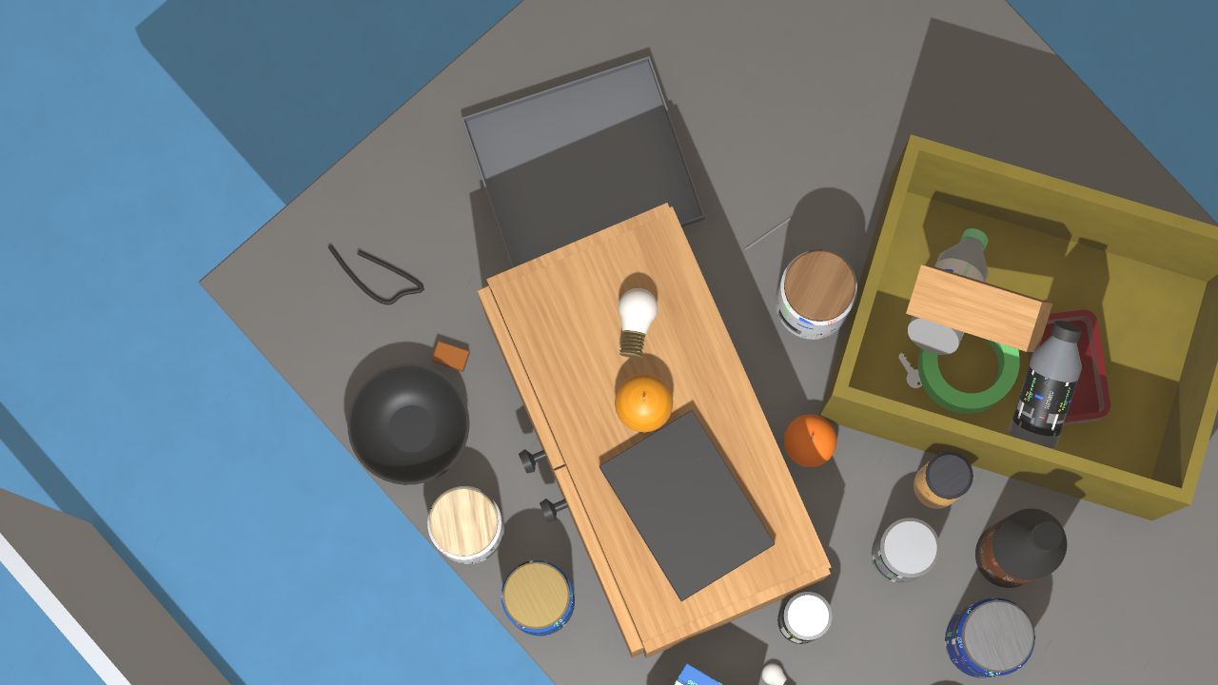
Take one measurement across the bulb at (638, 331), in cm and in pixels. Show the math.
True span ≈ 7.5 cm
Endpoints: (638, 288), (638, 358)
Span in the image = 358 − 288 = 70 px
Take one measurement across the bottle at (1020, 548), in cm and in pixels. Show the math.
True span ≈ 7.3 cm
Endpoints: (1005, 517), (1035, 578)
Span in the image = √((1035 − 1005)² + (578 − 517)²) = 68 px
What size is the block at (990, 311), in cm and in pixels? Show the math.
True span ≈ 14.8 cm
Endpoints: (913, 287), (1044, 329)
Span in the image = √((1044 − 913)² + (329 − 287)²) = 138 px
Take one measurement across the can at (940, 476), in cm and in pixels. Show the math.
True span ≈ 5.0 cm
Endpoints: (930, 462), (956, 499)
Span in the image = √((956 − 930)² + (499 − 462)²) = 45 px
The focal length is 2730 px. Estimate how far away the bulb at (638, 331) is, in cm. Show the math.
Distance = focal length × true span / span in the image = 2730 × 7.5 / 70 = 292.5 cm
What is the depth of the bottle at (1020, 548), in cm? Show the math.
Distance = focal length × true span / span in the image = 2730 × 7.3 / 68 = 293.1 cm
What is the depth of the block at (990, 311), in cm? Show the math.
Distance = focal length × true span / span in the image = 2730 × 14.8 / 138 = 292.8 cm
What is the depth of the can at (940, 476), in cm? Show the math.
Distance = focal length × true span / span in the image = 2730 × 5.0 / 45 = 303.3 cm
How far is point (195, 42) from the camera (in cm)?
399.1
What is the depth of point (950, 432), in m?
2.936
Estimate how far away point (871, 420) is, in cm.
303.6
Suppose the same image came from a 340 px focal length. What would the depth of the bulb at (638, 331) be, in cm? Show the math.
Distance = focal length × true span / span in the image = 340 × 7.5 / 70 = 36.4 cm
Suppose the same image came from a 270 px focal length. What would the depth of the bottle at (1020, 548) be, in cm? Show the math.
Distance = focal length × true span / span in the image = 270 × 7.3 / 68 = 29.0 cm
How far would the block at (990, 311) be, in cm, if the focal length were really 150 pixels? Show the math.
Distance = focal length × true span / span in the image = 150 × 14.8 / 138 = 16.1 cm
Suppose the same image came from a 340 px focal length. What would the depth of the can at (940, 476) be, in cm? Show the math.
Distance = focal length × true span / span in the image = 340 × 5.0 / 45 = 37.8 cm
